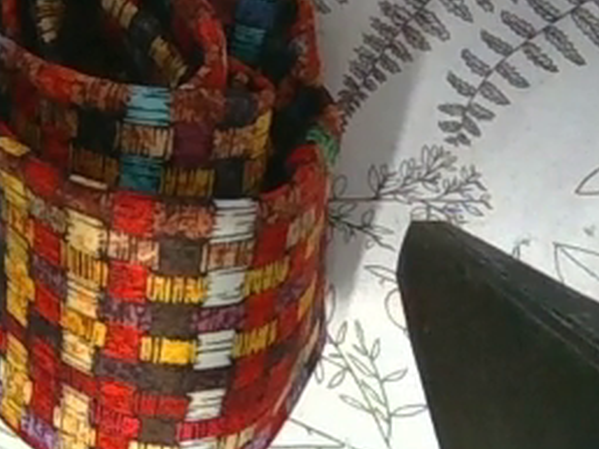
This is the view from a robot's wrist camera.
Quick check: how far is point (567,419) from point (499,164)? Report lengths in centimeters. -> 10.1 cm.
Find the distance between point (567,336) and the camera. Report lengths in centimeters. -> 10.4 cm.
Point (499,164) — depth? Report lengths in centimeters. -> 19.9 cm.
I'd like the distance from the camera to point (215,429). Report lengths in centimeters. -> 17.3 cm.
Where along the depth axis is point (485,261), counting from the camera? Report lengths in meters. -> 0.127 m.
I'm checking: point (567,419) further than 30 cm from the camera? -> No.
